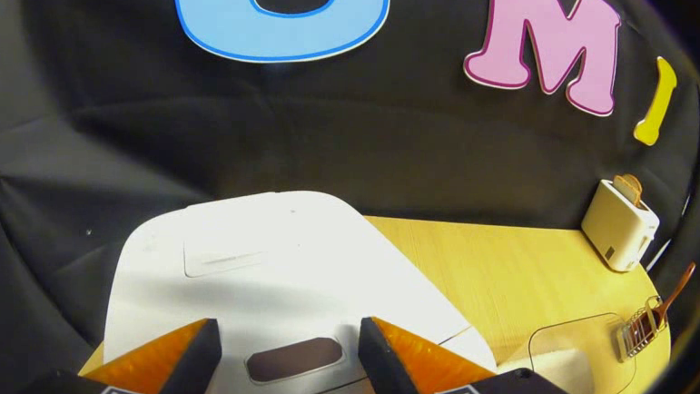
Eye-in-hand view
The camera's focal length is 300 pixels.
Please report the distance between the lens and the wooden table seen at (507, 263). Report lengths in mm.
509mm.
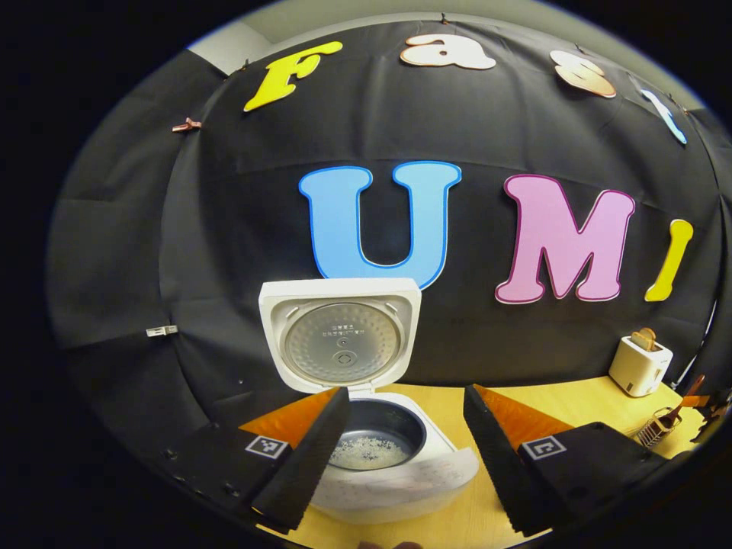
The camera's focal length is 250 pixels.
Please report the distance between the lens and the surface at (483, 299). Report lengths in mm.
471mm.
